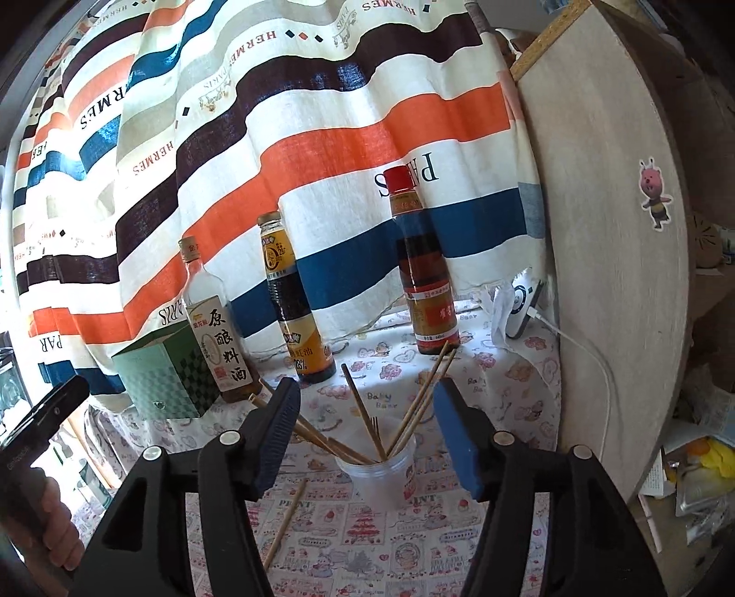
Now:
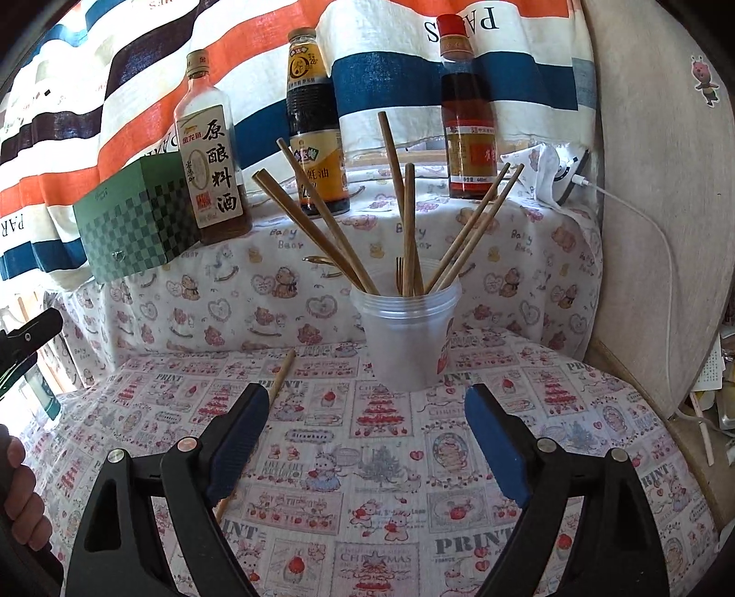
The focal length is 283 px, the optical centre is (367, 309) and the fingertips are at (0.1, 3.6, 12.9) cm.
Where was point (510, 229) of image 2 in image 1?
[466, 378]
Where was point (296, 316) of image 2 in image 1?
[304, 454]
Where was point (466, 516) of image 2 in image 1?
out of view
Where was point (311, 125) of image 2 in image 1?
[292, 312]
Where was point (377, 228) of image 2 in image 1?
[353, 397]
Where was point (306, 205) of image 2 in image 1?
[301, 375]
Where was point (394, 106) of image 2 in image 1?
[351, 297]
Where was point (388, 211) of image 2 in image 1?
[363, 377]
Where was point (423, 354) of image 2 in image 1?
[390, 491]
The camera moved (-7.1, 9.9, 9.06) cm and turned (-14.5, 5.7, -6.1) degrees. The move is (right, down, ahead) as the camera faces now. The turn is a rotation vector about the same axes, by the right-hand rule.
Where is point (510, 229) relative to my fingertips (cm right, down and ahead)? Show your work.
Same point in image 1: (466, 378)
Lens distortion: too large to triangulate
Estimated depth ≈ 27.2 cm
Right of the camera ≈ 15.6 cm
Down from the camera ≈ -8.8 cm
From the fingertips = (right, down, depth) − fingertips = (15.6, -8.8, 27.2) − (0.1, 3.6, 12.9) = (15.5, -12.4, 14.3) cm
Between the fingers? no
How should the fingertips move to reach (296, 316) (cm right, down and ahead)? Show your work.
Same point in image 1: (304, 454)
Lens distortion: too large to triangulate
Estimated depth ≈ 32.2 cm
Right of the camera ≈ -8.2 cm
Down from the camera ≈ 0.7 cm
From the fingertips = (right, down, depth) − fingertips = (-8.2, 0.7, 32.2) − (0.1, 3.6, 12.9) = (-8.3, -2.9, 19.3) cm
Between the fingers? no
